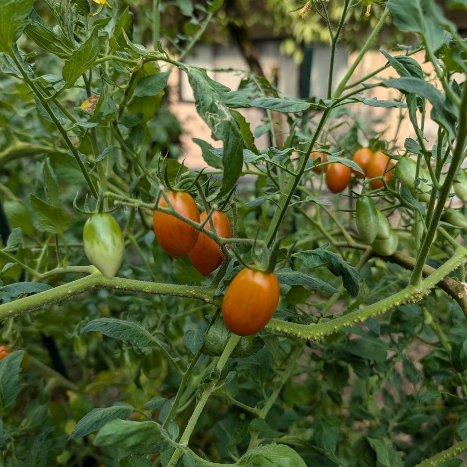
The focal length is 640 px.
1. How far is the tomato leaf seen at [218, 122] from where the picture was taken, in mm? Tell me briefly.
The distance from the camera to the tomato leaf seen at [218, 122] is 350 millimetres.
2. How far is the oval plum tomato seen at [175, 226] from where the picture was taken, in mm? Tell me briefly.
The distance from the camera to the oval plum tomato seen at [175, 226] is 397 millimetres.
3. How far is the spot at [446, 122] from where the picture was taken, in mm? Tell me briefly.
The distance from the camera to the spot at [446, 122] is 347 millimetres.
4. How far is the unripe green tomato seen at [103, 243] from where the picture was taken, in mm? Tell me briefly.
The distance from the camera to the unripe green tomato seen at [103, 243] is 373 millimetres.
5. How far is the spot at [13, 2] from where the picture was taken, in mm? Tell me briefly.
The distance from the camera to the spot at [13, 2] is 355 millimetres.
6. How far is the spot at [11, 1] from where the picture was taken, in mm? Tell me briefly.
The distance from the camera to the spot at [11, 1] is 355 millimetres.
